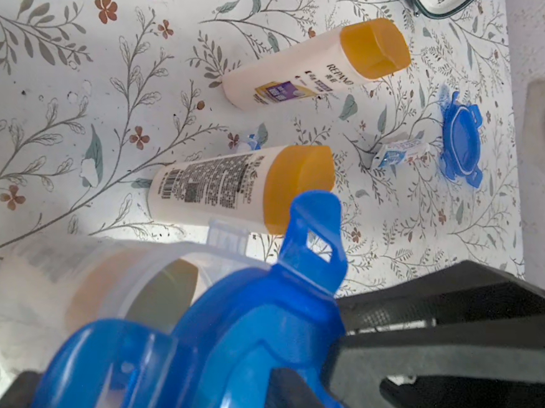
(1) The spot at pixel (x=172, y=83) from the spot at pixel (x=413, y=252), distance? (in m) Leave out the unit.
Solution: 0.330
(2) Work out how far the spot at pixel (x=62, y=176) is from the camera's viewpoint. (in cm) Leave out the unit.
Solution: 21.3
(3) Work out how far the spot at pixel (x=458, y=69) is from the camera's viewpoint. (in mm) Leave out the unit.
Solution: 600
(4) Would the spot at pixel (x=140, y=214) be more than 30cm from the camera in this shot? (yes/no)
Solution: no
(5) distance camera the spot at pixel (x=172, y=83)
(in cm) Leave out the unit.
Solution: 26.7
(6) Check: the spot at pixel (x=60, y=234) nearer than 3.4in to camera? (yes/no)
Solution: no
